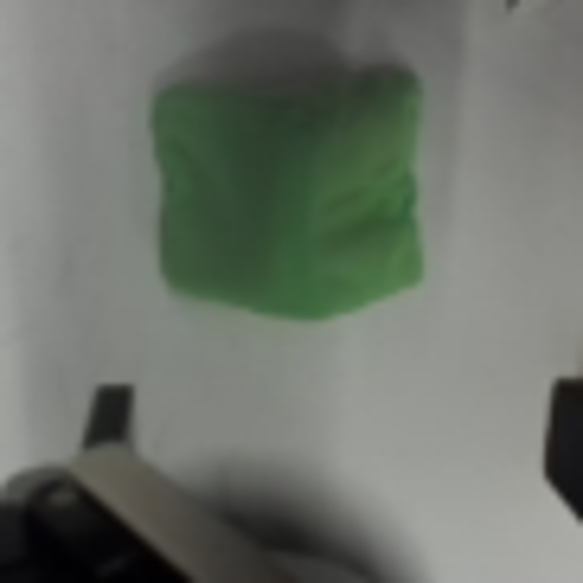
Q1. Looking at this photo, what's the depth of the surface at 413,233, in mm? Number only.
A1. 297

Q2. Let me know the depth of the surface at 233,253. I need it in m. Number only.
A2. 0.268

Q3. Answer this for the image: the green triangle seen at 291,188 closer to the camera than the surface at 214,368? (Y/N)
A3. Y

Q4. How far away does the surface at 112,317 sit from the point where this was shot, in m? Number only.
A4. 0.303

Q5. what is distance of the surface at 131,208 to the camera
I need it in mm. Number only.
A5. 291

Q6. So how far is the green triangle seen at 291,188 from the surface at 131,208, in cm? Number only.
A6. 7.0

